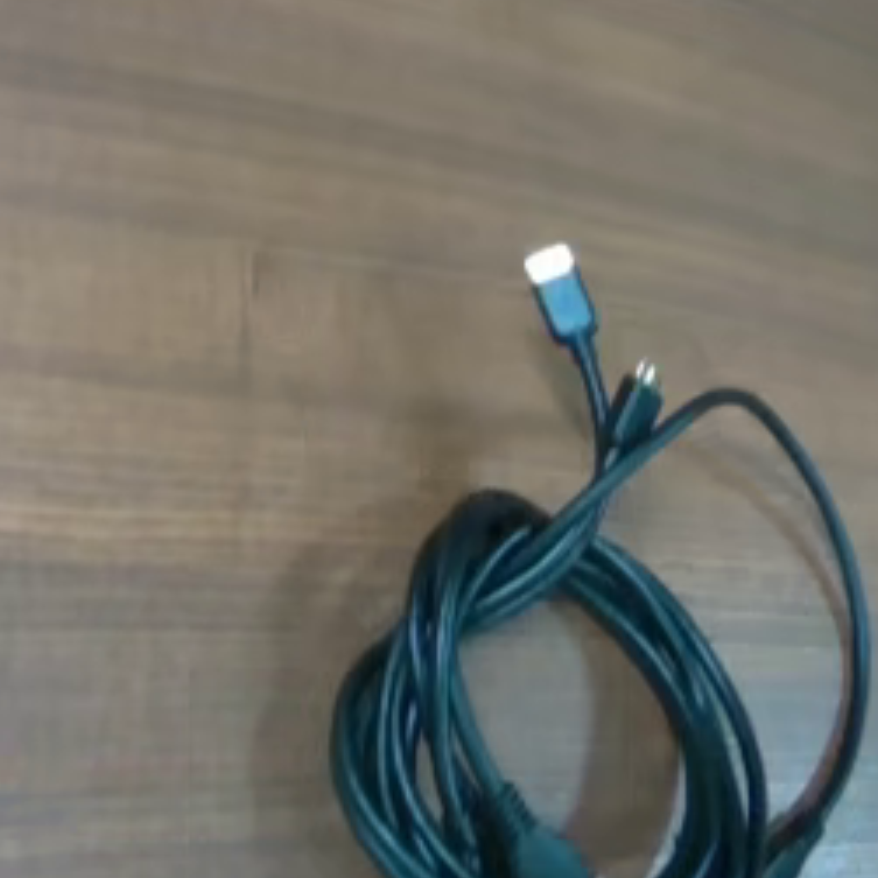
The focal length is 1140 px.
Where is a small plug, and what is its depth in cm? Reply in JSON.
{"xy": [561, 288], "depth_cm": 34.3}
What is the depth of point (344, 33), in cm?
39.9
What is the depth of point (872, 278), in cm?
49.2
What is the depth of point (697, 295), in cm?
43.2
